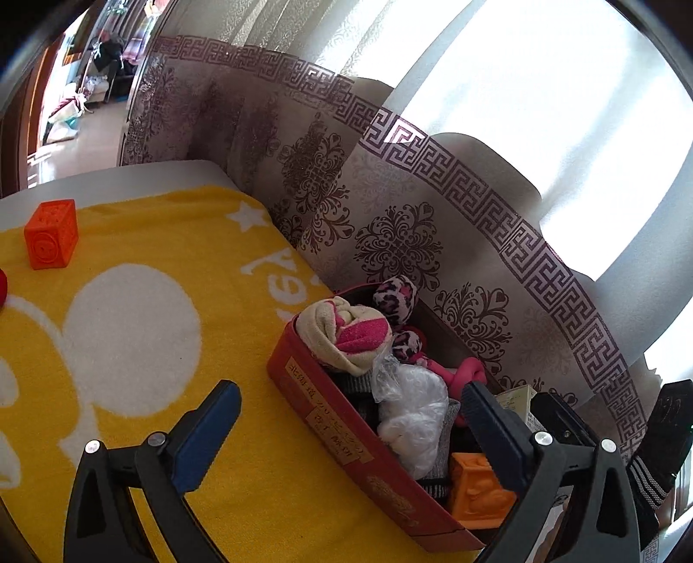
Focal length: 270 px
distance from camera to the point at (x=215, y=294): 9.4 in
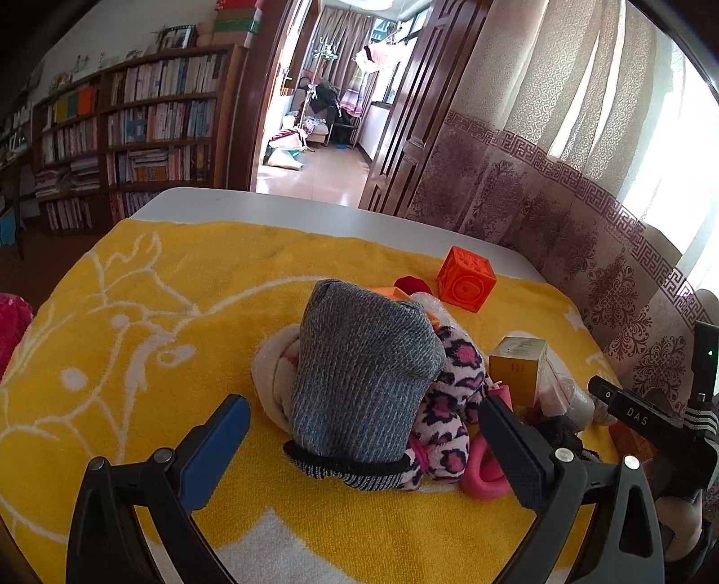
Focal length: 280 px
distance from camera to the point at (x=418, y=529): 5.1 in
